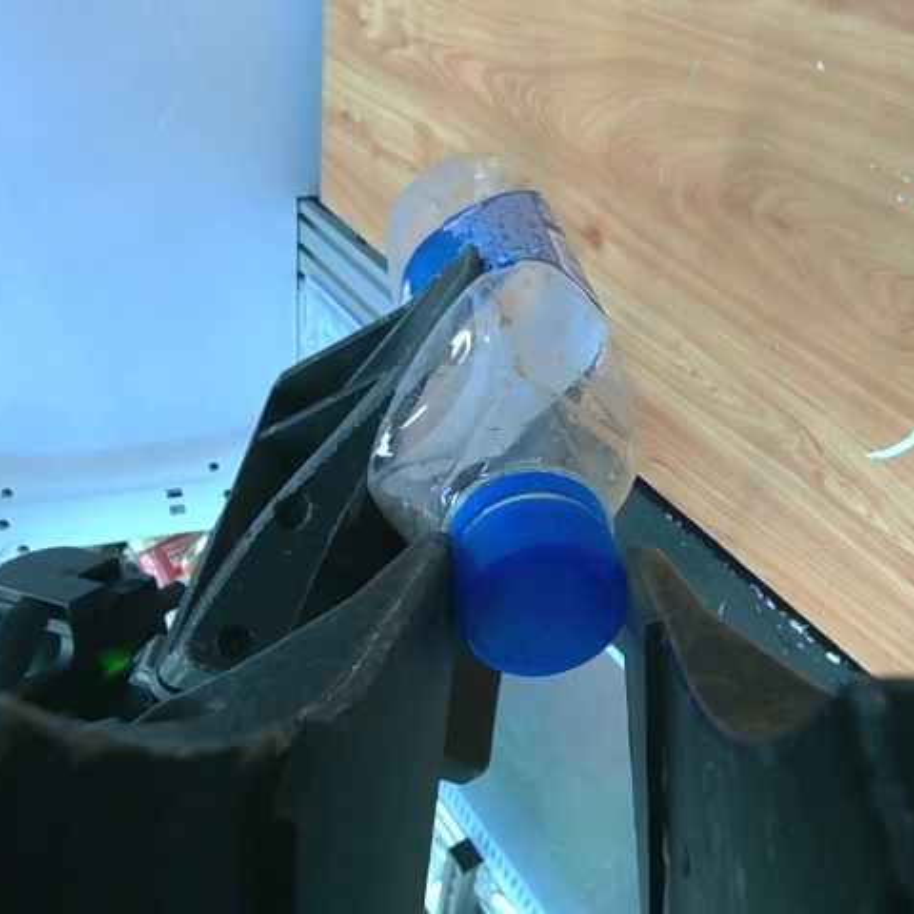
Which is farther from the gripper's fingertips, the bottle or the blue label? the blue label
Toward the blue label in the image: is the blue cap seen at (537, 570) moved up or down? up
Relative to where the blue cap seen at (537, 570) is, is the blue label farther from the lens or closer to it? farther
